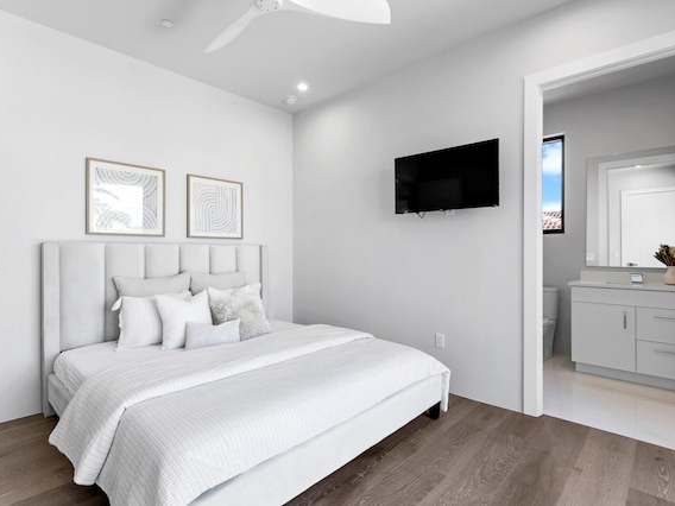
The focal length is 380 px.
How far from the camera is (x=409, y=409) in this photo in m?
2.35

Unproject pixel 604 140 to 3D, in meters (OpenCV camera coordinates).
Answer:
(2.72, -1.14, 3.88)

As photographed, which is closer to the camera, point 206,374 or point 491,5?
point 206,374

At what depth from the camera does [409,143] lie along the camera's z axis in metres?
3.40

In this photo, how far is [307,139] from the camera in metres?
4.32

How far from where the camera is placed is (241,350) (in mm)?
2420

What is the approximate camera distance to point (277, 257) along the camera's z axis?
4347 mm

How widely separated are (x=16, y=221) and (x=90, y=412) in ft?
5.53

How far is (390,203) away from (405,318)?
3.52 feet

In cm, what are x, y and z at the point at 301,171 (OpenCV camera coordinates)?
(-42, -95, 440)

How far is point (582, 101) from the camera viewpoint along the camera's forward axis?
399cm

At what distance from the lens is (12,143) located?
262 cm

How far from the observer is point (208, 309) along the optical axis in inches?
115

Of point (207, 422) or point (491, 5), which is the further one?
point (491, 5)

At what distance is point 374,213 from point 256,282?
56.1 inches

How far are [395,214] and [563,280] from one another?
2155 mm

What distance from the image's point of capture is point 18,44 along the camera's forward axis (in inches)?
104

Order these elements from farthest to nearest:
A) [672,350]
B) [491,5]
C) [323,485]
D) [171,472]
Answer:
1. [672,350]
2. [491,5]
3. [323,485]
4. [171,472]

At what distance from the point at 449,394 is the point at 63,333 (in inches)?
118

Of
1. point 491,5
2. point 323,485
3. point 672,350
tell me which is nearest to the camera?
point 323,485

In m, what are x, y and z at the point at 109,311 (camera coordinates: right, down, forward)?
(-1.76, 0.45, 2.91)

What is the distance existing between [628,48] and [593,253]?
2257mm
